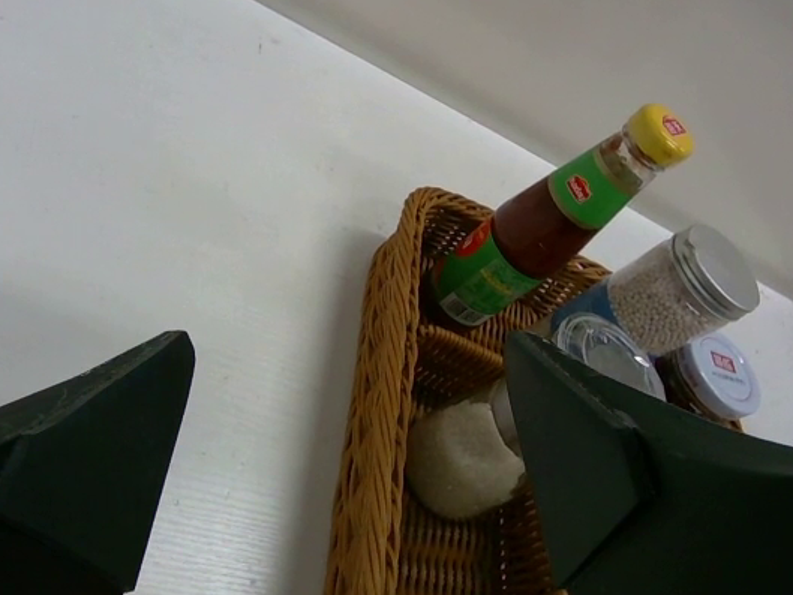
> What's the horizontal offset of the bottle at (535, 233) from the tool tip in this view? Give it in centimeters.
right by 10.2 centimeters
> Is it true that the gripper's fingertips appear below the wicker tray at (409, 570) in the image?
no
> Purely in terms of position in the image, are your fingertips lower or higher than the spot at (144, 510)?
higher
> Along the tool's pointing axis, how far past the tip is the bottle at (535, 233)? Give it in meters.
0.147 meters
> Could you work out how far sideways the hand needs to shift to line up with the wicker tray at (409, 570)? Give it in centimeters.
right by 2.8 centimeters
